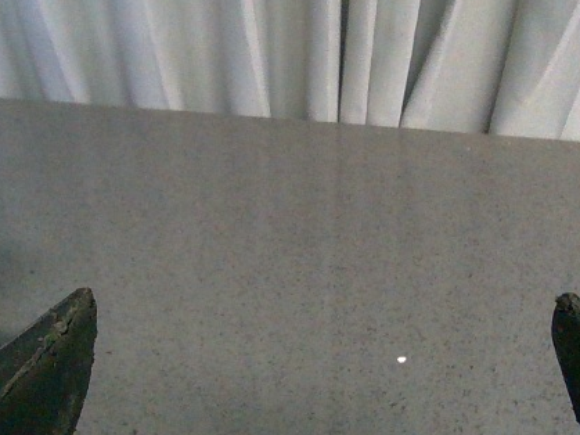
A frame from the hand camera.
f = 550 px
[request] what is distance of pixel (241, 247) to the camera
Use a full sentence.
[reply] From the viewpoint of this photo, pixel (241, 247) is 489 millimetres away.
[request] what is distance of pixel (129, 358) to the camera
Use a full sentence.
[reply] From the viewpoint of this photo, pixel (129, 358) is 391 millimetres away.
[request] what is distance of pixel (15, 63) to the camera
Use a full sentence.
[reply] From the viewpoint of this photo, pixel (15, 63) is 762 millimetres away.
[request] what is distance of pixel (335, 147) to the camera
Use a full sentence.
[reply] From the viewpoint of this photo, pixel (335, 147) is 629 millimetres away.
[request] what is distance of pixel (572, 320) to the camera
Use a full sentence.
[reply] From the viewpoint of this photo, pixel (572, 320) is 95 millimetres away.
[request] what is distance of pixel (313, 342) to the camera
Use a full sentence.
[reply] From the viewpoint of this photo, pixel (313, 342) is 401 millimetres away.
